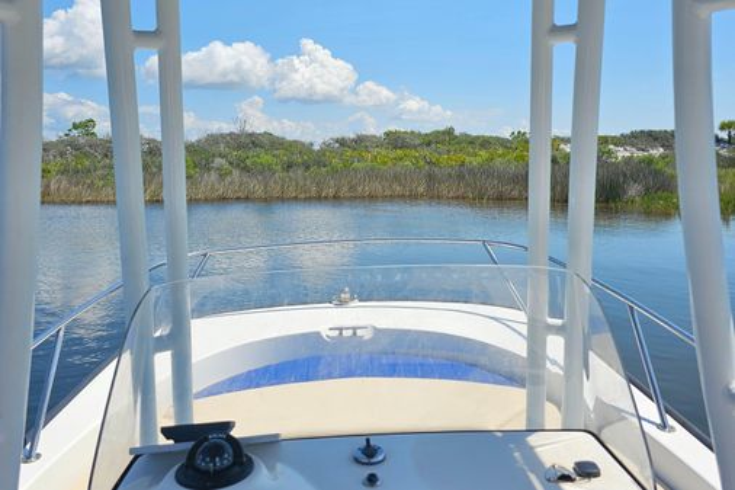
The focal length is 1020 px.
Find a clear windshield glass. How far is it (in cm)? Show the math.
Position in the image: (371, 358)
Opposite edges: (118, 367), (615, 358)
Span in pixels = sqrt((615 - 118)^2 + (367 - 358)^2) = 497 px
True span ≈ 90.3 cm
Distance = focal length * true span / span in pixels = 1020 * 90.3 / 497 = 185.3 cm
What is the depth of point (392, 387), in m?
1.82
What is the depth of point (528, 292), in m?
1.88
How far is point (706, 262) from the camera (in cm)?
177.2
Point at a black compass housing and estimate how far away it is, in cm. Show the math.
Position in the image: (214, 463)
Opposite edges: (176, 476), (249, 455)
Span in pixels = sqrt((249 - 176)^2 + (476 - 455)^2) = 76 px
True span ≈ 11.5 cm
Distance = focal length * true span / span in pixels = 1020 * 11.5 / 76 = 154.3 cm
